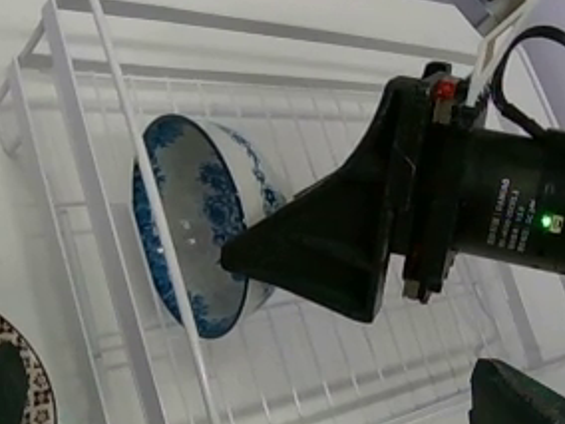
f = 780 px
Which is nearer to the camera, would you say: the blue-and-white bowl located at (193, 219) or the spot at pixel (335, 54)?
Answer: the blue-and-white bowl located at (193, 219)
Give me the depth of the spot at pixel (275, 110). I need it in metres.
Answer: approximately 0.645 m
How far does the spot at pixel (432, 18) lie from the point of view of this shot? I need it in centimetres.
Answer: approximately 87.3 cm
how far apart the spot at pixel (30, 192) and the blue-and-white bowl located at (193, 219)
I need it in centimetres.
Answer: approximately 12.7 cm
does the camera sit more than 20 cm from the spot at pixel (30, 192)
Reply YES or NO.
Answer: YES
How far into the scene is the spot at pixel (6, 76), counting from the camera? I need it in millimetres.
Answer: approximately 469 mm
